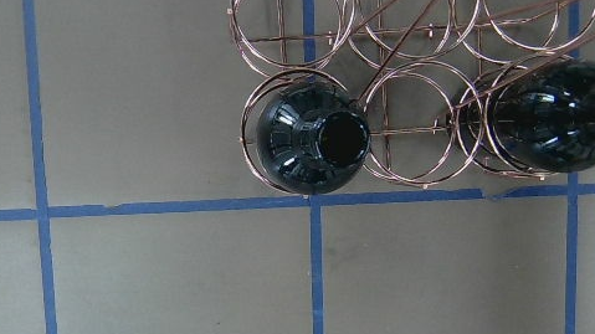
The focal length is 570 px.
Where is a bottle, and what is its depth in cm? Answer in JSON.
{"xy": [313, 133], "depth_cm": 26.7}
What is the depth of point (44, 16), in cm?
49.6
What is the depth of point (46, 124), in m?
0.506
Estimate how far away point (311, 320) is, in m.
0.533
